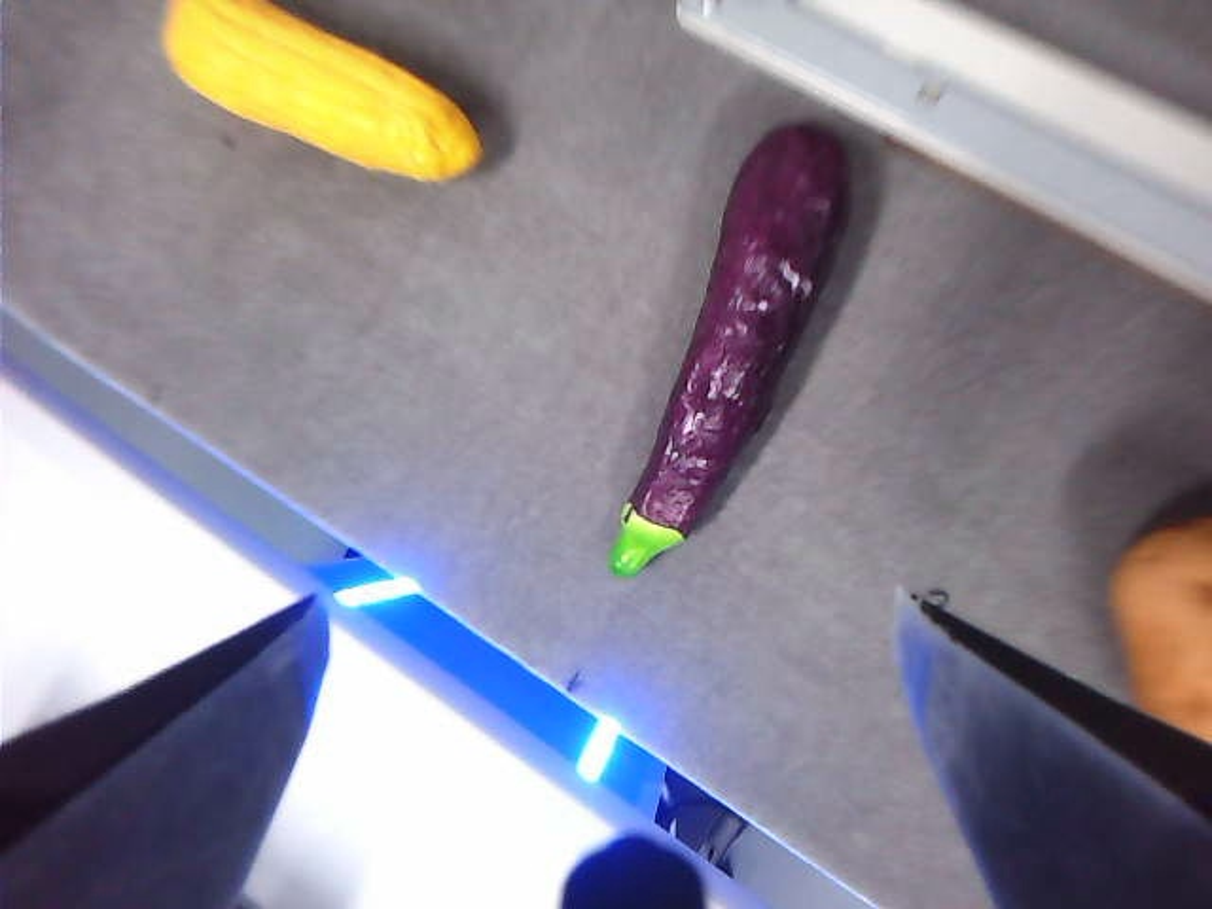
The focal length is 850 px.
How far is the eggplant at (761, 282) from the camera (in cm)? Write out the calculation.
Physical size ≈ 15.2 cm
Endpoints: (672, 547), (814, 125)
Size in pixels = √((814 - 672)² + (547 - 125)²) = 445 px
Depth = focal length · physical size / size in pixels = 850 · 15.2 / 445 = 29.0 cm
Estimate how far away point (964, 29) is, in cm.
26.7
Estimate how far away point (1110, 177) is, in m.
0.257
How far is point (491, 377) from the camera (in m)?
0.342
